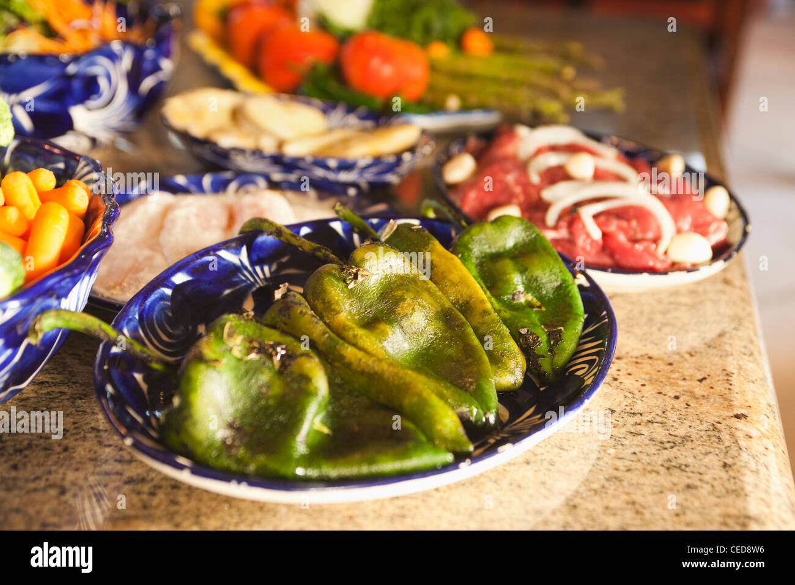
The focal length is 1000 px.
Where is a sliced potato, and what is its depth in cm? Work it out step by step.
Location: (374, 142)
Edges: (315, 153), (421, 133)
Size in pixels = √((421 - 315)² + (153 - 133)²) = 108 px
Actual size ≈ 8.0 cm
Depth = focal length × actual size / size in pixels = 1000 × 8.0 / 108 = 74.1 cm
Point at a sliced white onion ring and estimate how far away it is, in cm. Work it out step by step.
Location: (616, 192)
Edges: (541, 193), (672, 217)
Size in pixels = √((672 - 541)² + (217 - 193)²) = 133 px
Actual size ≈ 8.6 cm
Depth = focal length × actual size / size in pixels = 1000 × 8.6 / 133 = 64.7 cm
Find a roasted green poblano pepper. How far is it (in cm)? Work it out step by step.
Location: (269, 406)
Edges: (33, 323), (444, 463)
Size in pixels = √((444 - 33)² + (463 - 323)²) = 434 px
Actual size ≈ 19.5 cm
Depth = focal length × actual size / size in pixels = 1000 × 19.5 / 434 = 44.9 cm
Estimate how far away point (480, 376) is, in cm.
48.3
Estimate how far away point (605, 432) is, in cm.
53.1
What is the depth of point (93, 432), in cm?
51.0
